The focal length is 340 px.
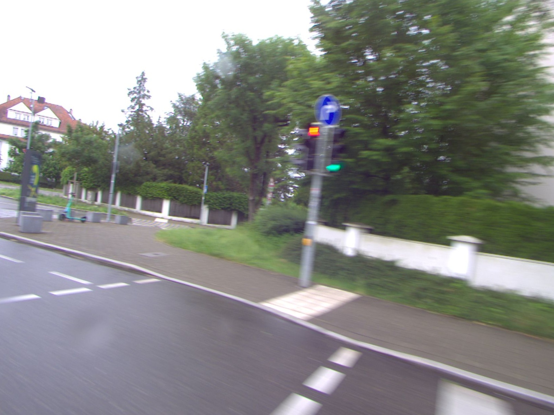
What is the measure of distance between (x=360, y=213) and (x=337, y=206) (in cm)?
149

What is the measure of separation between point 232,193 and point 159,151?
7092 millimetres

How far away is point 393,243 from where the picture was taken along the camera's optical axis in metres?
7.94

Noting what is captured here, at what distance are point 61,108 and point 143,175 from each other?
64.3 metres

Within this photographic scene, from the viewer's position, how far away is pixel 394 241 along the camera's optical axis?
793cm

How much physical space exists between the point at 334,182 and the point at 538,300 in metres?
6.19

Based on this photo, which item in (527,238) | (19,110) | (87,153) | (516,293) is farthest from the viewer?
(19,110)

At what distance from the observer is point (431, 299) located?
6.32 metres

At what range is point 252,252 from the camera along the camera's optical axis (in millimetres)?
9465

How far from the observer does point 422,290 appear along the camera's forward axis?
21.8 feet

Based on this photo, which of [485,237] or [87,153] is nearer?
[485,237]

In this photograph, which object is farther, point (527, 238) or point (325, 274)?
point (325, 274)

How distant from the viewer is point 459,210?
7314 mm

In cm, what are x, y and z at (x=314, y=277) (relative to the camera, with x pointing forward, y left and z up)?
(811, -90, -161)

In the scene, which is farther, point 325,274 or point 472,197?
point 325,274

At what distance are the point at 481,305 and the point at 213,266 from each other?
560 cm

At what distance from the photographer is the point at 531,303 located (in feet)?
19.3

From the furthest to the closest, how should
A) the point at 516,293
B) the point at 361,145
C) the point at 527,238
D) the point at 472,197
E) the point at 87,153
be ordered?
1. the point at 87,153
2. the point at 361,145
3. the point at 472,197
4. the point at 527,238
5. the point at 516,293

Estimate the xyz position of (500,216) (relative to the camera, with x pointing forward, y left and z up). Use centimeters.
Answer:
(679, -456, -18)

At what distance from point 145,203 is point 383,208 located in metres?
25.3

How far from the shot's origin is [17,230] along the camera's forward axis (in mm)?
10296

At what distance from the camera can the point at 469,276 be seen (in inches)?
261

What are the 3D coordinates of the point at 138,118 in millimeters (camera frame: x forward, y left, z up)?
(31627, 12470, 7688)
